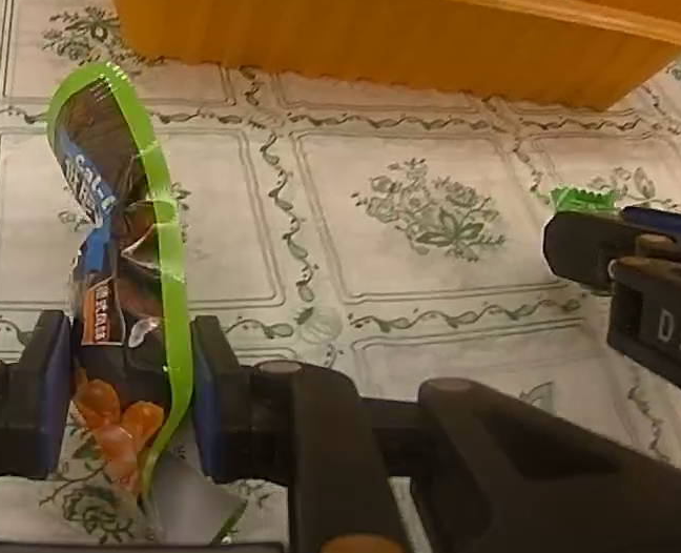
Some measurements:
Work out which of the spot at (225,73) and the spot at (142,530) is closer to the camera. -> spot at (142,530)
Tell me which of the spot at (600,467) and the spot at (460,228) sits nearer to the lens. -> spot at (600,467)
What's the z-distance of the spot at (439,479) from the camera in centimeters? Digits only. -> 9.3
Find the distance between the spot at (595,493) and the spot at (142,530). (in centimeters) Digits only. -> 12.4
